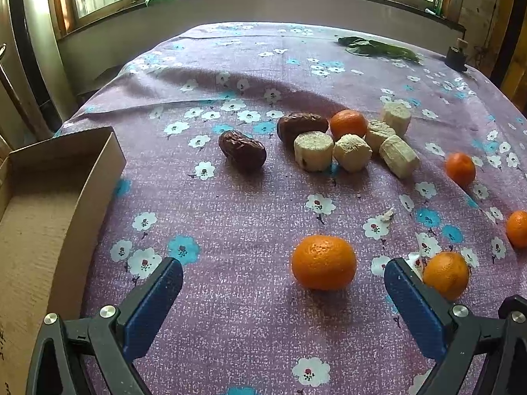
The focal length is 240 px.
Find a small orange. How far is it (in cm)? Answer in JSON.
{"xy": [322, 261], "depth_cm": 11.5}
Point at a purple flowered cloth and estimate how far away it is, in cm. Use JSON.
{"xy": [248, 351], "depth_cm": 11.0}
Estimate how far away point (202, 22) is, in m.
1.040
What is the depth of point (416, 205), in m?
0.178
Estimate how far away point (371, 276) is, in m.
0.140
